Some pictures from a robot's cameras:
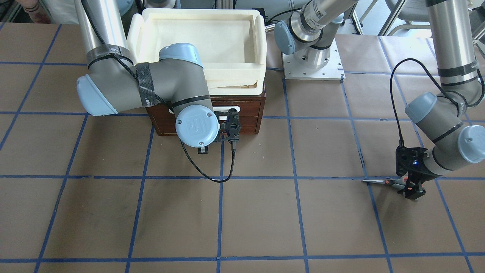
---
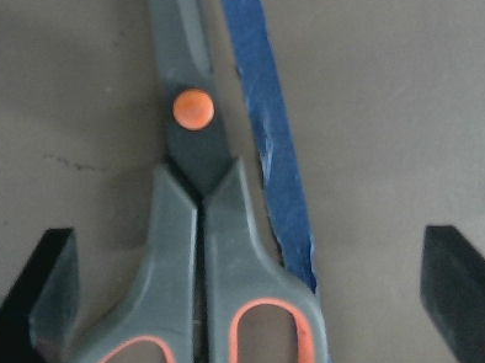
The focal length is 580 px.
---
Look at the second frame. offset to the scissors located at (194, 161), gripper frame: 0.015 m to the left, 0.022 m up, 0.000 m forward
